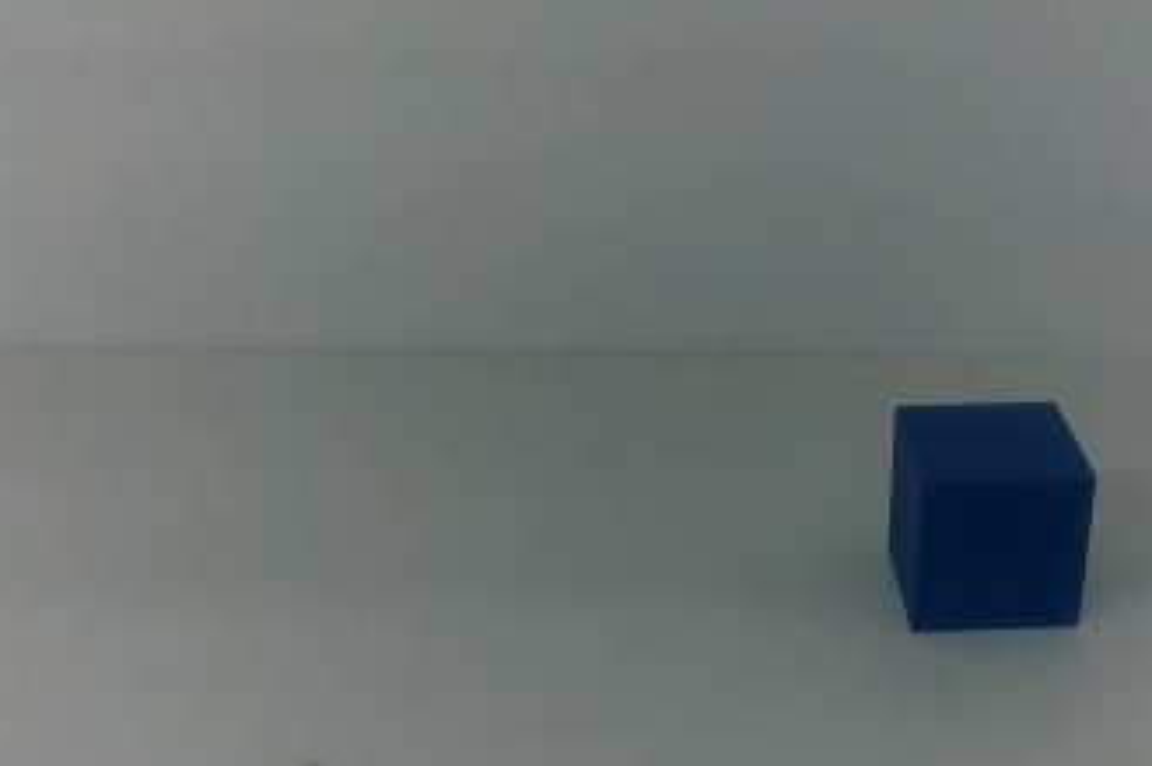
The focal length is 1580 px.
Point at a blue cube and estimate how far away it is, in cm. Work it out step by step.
Location: (985, 512)
Edges: (992, 403), (992, 627)
Apparent size = 627 - 403 = 224 px
Physical size: about 6.9 cm
Distance = focal length * physical size / apparent size = 1580 * 6.9 / 224 = 48.7 cm
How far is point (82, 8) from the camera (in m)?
0.59
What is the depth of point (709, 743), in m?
0.42
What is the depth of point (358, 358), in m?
0.64
